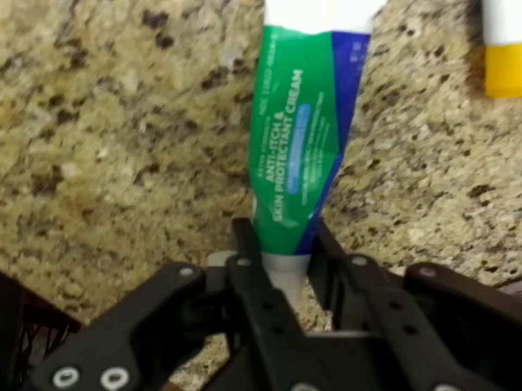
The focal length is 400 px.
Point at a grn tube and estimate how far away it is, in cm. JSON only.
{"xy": [316, 34], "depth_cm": 10.9}
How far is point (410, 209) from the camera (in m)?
0.251
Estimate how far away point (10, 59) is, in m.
0.209
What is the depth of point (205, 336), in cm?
12.3
